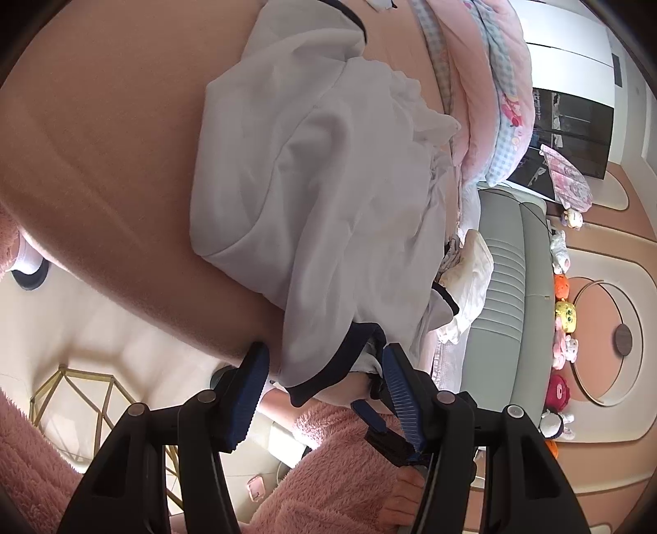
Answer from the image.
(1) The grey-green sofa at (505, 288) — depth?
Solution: 102.5 cm
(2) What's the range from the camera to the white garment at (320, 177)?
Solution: 10.2 cm
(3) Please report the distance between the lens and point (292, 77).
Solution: 8.3 cm
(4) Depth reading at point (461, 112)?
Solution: 57.5 cm
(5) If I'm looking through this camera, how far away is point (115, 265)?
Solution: 6.0 cm
